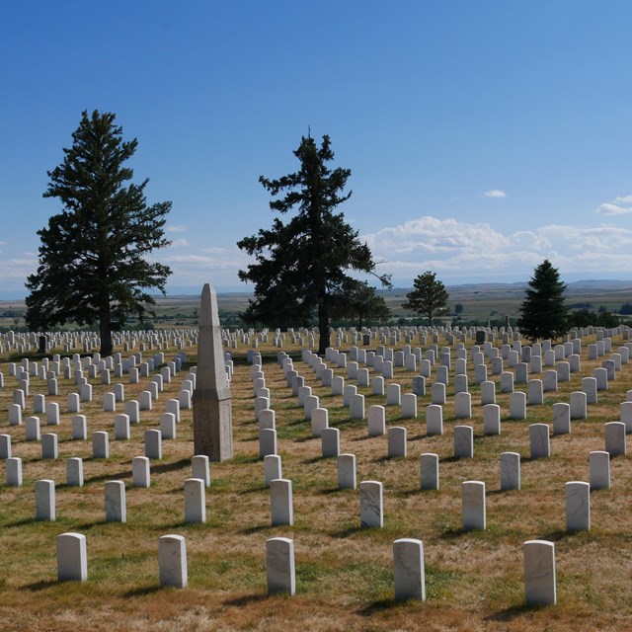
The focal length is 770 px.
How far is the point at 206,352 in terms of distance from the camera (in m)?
14.5

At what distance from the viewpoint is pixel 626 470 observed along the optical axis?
12023 mm

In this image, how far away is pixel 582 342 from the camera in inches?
1470

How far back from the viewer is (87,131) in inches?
1492

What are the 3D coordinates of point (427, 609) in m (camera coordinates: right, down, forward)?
(1.04, 2.76, 7.24)

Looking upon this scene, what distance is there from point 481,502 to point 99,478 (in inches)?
269

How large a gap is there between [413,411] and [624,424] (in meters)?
5.08

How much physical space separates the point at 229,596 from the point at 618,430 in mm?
7926

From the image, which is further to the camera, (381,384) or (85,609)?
(381,384)

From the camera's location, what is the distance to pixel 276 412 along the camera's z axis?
1955cm

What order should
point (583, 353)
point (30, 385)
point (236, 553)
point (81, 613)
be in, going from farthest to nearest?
point (583, 353)
point (30, 385)
point (236, 553)
point (81, 613)

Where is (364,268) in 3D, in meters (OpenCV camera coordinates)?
(2.26, -2.22, 35.75)

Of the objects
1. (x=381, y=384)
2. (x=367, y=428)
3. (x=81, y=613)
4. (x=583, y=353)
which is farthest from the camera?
(x=583, y=353)

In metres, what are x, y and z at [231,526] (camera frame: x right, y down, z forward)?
(-1.12, 2.80, 10.25)

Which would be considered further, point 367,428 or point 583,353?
point 583,353

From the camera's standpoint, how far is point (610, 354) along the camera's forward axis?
30172 mm

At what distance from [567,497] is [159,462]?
25.4ft

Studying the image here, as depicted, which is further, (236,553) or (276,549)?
(236,553)

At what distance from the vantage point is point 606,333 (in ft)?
131

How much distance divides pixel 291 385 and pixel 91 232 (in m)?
17.9

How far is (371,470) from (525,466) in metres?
2.55

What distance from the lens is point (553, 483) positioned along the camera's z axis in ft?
38.2

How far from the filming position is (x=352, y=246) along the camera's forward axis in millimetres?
35094
